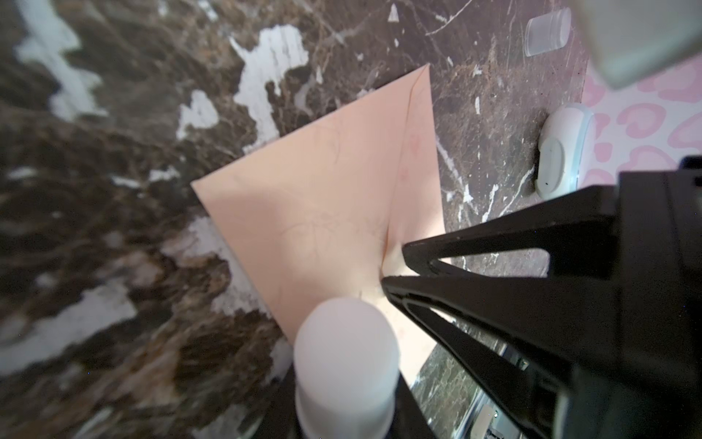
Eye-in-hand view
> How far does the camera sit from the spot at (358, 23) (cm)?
8.9
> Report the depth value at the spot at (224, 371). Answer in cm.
7.6
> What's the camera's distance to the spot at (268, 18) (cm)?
6.8
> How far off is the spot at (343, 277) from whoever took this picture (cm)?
10.2
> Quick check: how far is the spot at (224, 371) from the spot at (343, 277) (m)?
0.050
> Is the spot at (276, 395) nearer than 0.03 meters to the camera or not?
No
